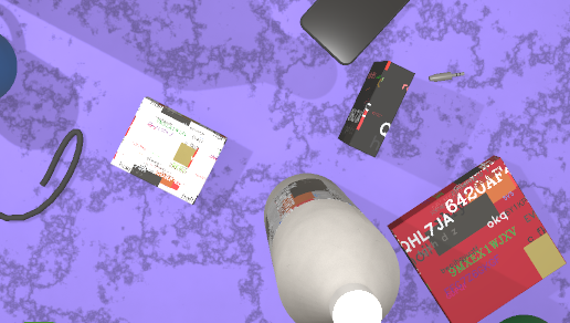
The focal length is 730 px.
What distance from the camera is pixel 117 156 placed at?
2.316 ft

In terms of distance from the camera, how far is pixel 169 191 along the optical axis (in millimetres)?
713

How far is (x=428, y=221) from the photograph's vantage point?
0.742 m

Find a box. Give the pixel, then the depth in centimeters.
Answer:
(169, 149), 70.9 centimeters

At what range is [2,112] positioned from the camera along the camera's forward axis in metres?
0.722

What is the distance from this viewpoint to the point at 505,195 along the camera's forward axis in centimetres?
74.4

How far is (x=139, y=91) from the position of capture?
729 mm

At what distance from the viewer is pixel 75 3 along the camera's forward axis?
28.13 inches
